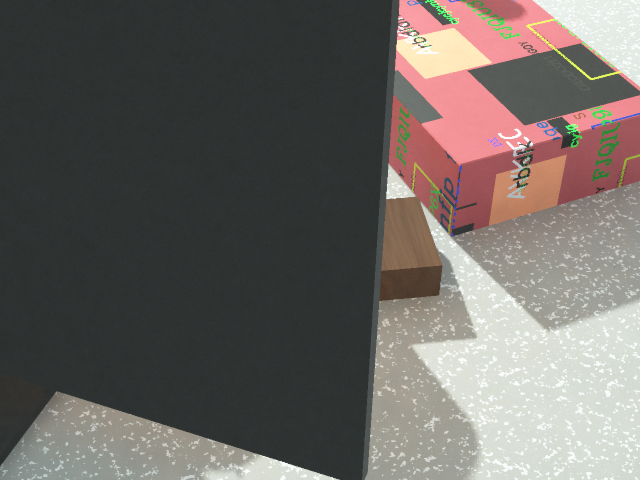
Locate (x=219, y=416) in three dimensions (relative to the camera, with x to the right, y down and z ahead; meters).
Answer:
(-0.044, 0.076, 0.485)

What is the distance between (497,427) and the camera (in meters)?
0.60

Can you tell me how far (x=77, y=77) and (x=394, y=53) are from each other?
0.12 metres

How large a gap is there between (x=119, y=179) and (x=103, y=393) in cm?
12.9

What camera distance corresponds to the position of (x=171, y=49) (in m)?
0.37

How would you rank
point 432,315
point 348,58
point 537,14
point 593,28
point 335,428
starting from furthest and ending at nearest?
point 593,28 → point 537,14 → point 432,315 → point 335,428 → point 348,58

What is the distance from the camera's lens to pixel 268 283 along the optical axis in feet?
1.39

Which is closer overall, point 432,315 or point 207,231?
point 207,231

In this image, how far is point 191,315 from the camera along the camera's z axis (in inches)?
17.76

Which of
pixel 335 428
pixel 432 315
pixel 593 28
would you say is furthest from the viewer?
pixel 593 28

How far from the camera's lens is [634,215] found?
74.1 centimetres

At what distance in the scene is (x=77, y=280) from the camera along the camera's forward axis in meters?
0.46

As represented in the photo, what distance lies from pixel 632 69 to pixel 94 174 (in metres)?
0.58

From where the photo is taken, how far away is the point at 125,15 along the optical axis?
0.37 meters

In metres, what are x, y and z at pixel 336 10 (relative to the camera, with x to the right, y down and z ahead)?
(0.005, -0.070, 0.340)

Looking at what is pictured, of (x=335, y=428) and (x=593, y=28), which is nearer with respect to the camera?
(x=335, y=428)

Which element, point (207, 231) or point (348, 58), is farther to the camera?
point (207, 231)

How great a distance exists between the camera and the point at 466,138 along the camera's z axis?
705 mm

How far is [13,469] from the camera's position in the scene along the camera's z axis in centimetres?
57.4

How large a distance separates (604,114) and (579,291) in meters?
0.12

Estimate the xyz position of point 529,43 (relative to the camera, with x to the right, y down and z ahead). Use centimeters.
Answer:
(14.9, -14.0, 79.7)

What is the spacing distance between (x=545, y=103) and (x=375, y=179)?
392 mm

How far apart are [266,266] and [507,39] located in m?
0.44
